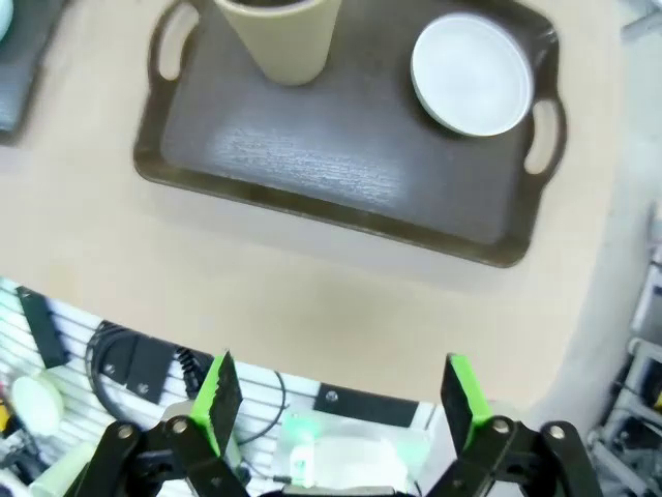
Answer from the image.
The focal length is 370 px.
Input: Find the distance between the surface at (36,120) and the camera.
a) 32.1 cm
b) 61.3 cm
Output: a
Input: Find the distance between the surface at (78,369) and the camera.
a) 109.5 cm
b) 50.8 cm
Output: b
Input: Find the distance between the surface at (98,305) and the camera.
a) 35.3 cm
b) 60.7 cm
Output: a
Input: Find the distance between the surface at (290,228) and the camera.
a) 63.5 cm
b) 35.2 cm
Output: b
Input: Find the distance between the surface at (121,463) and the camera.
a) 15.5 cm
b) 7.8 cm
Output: b
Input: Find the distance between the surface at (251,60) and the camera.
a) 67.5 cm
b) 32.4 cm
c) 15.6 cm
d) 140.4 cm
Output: b
